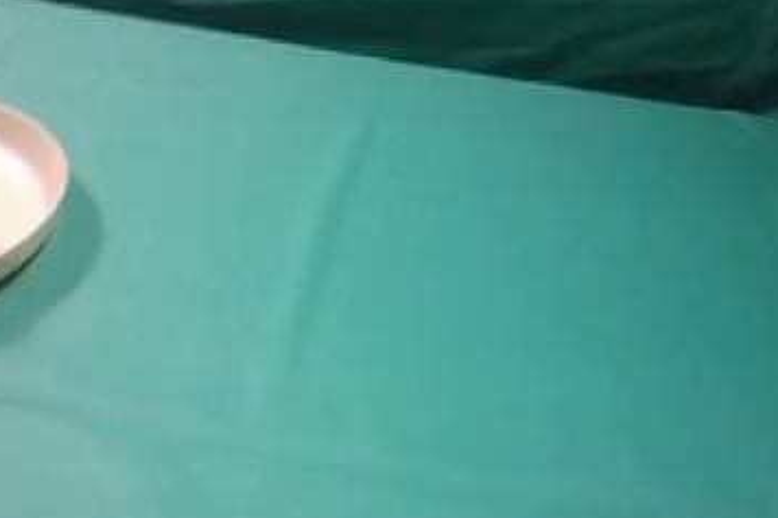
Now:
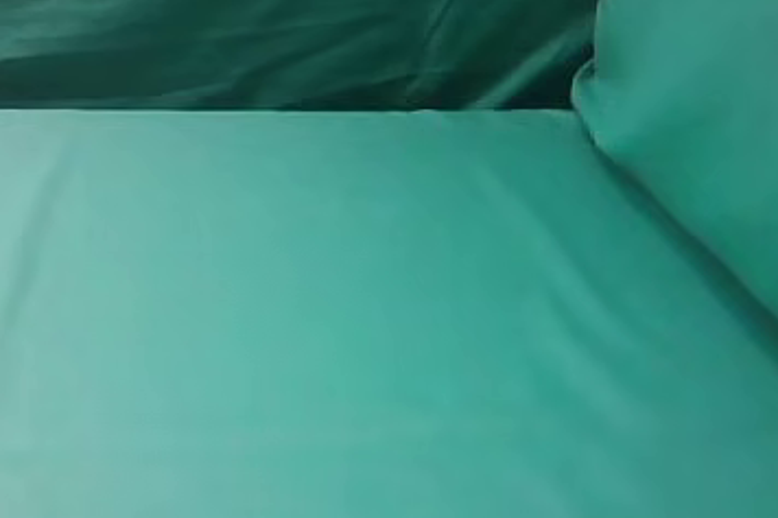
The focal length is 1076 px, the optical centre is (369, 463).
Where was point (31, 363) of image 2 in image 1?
[320, 361]
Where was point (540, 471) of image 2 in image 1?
out of view
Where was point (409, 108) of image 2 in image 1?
[716, 105]
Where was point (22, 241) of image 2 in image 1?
[325, 216]
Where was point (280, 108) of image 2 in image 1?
[588, 79]
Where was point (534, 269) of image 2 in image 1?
out of view
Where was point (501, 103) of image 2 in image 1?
out of view
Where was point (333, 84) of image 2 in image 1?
[647, 64]
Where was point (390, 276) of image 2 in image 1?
[666, 320]
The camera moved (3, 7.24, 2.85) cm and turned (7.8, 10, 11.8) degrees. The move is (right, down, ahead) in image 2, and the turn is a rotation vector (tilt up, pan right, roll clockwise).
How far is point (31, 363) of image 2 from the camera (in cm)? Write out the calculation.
Match in image 1: (320, 361)
Lens distortion: small
Without the rotation = (320, 361) rotated by (-7.8, -10, -11.8) degrees = (125, 539)
Disparity in y = 539 − 363 = 176 px
Pixels from centre = 539 − 463 = 76 px
Depth = (focal length × move down − pixels from centre × move ahead) / disparity = (1076 × 7.24 − 76 × 2.85) / 176 = (7790.24 − 216.6) / 176 = 7573.64 / 176 = 43.0 cm
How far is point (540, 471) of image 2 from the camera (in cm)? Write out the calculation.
Match in image 1: out of view, so can't triangulate
Depth by eye ≈ 38.4 cm
